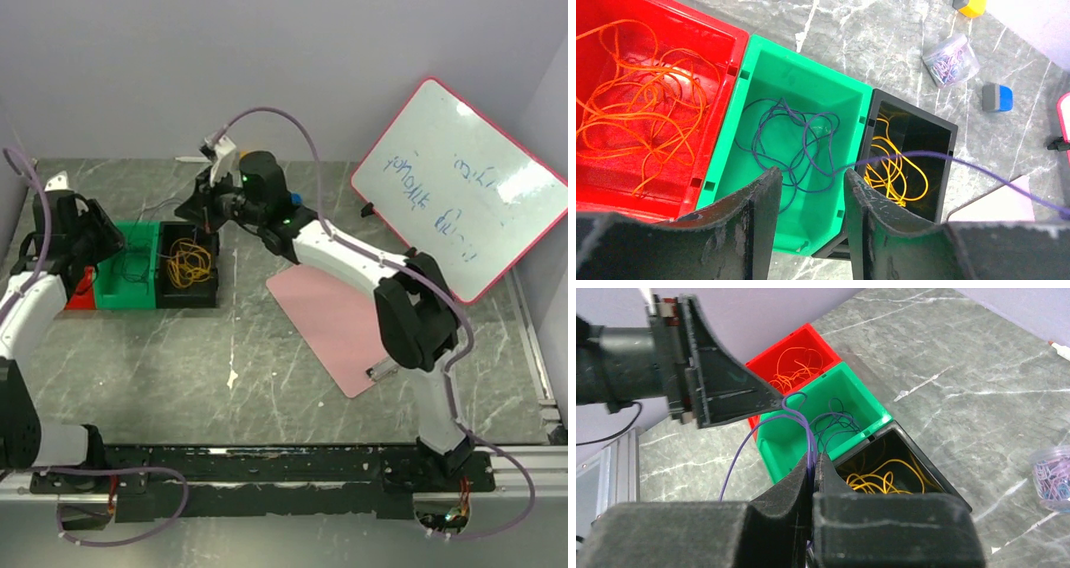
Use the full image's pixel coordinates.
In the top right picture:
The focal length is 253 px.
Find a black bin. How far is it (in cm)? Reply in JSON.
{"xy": [914, 113], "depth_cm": 26.2}
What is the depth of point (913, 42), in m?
0.369
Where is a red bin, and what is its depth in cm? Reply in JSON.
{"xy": [712, 40], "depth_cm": 20.9}
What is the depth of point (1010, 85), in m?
0.457
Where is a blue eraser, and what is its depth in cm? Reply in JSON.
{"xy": [996, 97], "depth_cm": 40.8}
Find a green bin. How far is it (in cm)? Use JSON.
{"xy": [809, 76], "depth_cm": 22.8}
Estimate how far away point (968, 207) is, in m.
0.399
